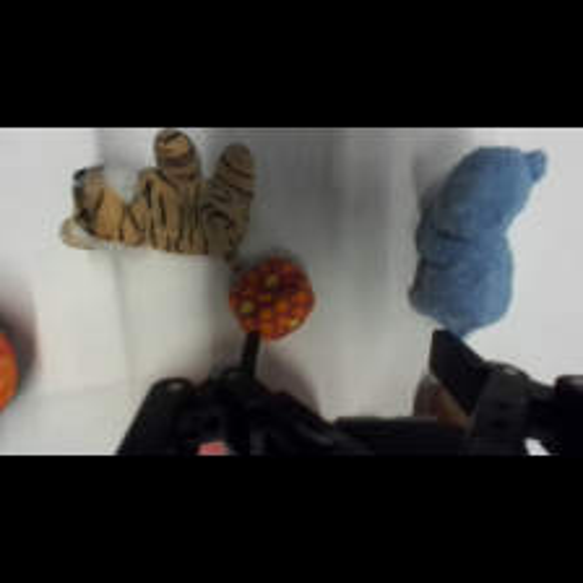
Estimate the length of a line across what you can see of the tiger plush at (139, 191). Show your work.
Real span: about 12.7 cm
Endpoints: (72, 182), (248, 206)
Span in the image = sqrt((248 - 72)^2 + (206 - 182)^2) = 178 px
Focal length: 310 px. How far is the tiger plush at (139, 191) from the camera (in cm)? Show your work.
Depth = focal length * real span / span in the image = 310 * 12.7 / 178 = 22.1 cm
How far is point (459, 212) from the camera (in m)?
0.229
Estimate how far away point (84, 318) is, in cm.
28.0
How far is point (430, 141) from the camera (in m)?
0.285
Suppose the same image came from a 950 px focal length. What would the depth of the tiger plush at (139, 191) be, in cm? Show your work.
Depth = focal length * real span / span in the image = 950 * 12.7 / 178 = 67.8 cm
